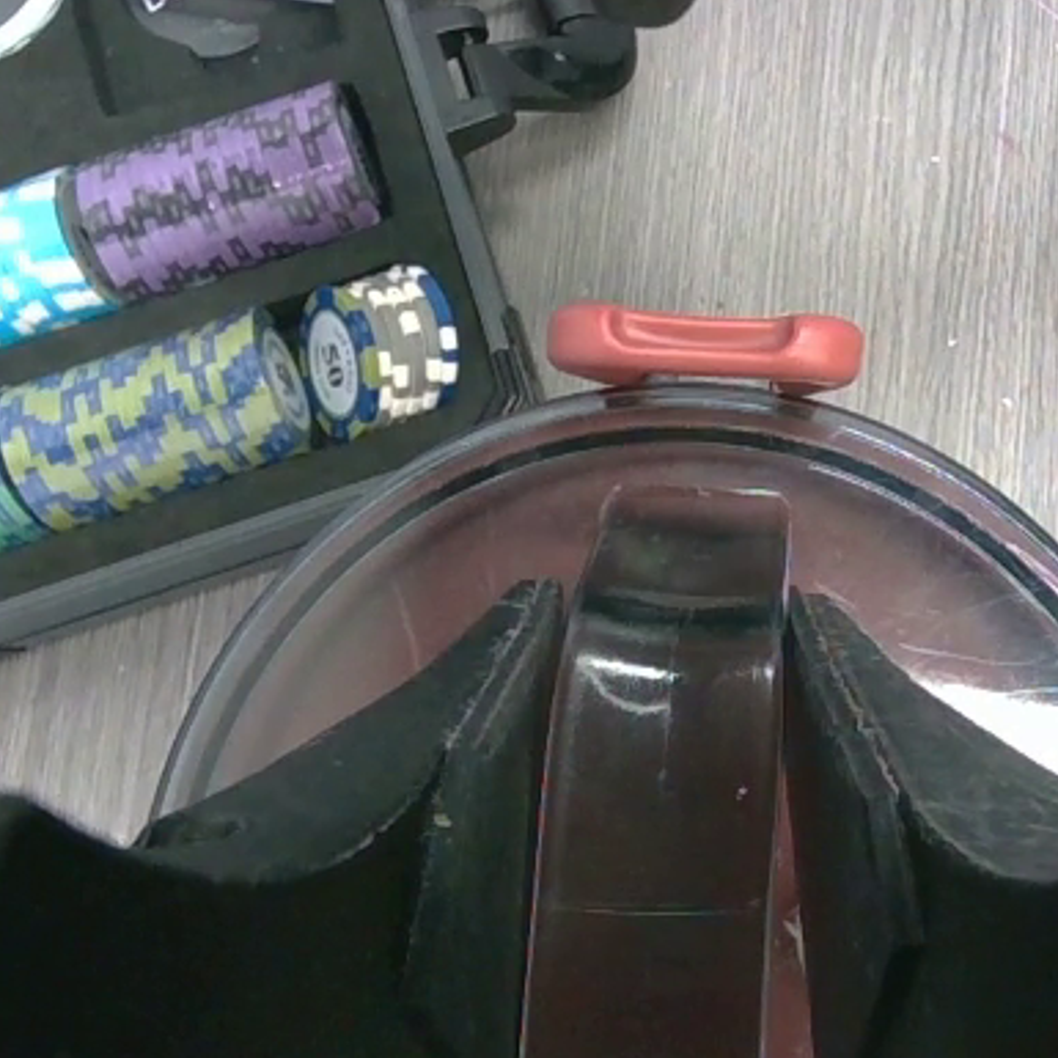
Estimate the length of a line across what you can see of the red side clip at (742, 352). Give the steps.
Real size ≈ 3.9 cm
Opposite edges: (547, 341), (862, 360)
Apparent size = √((862 - 547)² + (360 - 341)²) = 316 px
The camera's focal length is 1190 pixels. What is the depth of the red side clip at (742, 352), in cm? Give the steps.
Depth = focal length · real size / apparent size = 1190 · 3.9 / 316 = 14.7 cm
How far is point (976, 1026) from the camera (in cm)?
5.4
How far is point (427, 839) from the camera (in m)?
0.08
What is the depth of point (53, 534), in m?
0.30
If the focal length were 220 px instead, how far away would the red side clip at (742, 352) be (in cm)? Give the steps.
Depth = focal length · real size / apparent size = 220 · 3.9 / 316 = 2.7 cm
